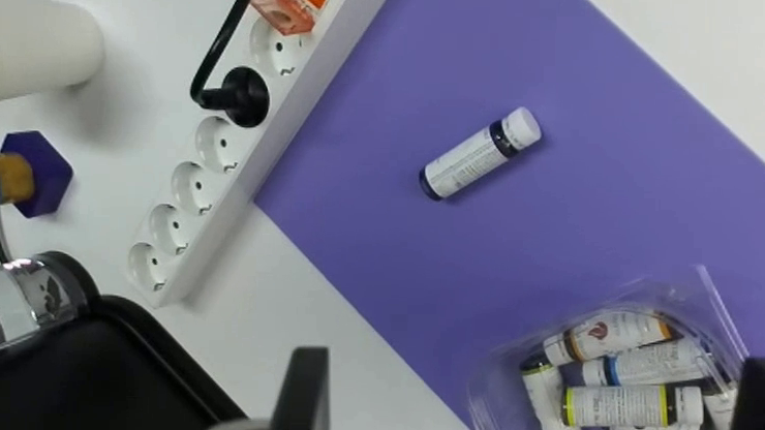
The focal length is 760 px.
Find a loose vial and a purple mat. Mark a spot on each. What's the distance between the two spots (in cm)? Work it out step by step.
Loose vial: at (477, 158), depth ≈ 45.9 cm
Purple mat: at (617, 197), depth ≈ 45.0 cm
Offset in the image plane ≈ 8.6 cm
Depth offset = 45.9 - 45.0 = 0.9 cm
Distance = √(offset in the image plane² + depth offset²) = √(8.6² + 0.9²) = 8.6 cm
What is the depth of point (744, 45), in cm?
39.8
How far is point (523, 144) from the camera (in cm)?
45.0
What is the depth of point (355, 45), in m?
0.498
